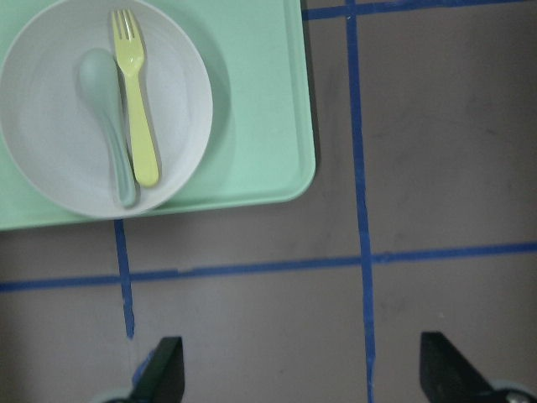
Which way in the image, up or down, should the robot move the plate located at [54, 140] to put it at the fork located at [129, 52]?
up
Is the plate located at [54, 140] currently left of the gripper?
Yes
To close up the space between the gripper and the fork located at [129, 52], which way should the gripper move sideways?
left
